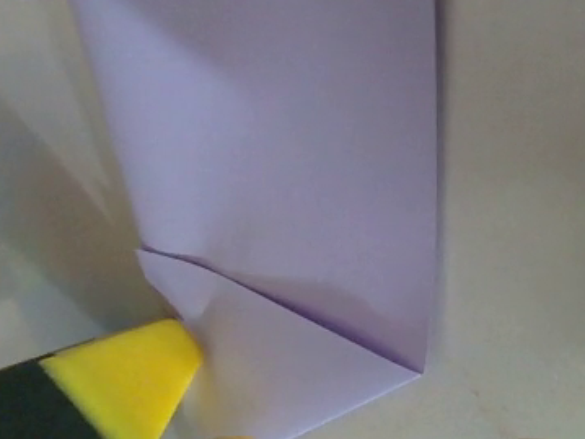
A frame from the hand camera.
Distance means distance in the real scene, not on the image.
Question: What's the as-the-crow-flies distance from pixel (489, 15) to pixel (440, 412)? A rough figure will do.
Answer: They're about 8 cm apart.

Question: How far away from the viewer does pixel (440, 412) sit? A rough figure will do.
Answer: The depth is 13 cm.

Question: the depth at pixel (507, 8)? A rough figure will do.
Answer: About 9 cm.

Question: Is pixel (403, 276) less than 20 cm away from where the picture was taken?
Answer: Yes.

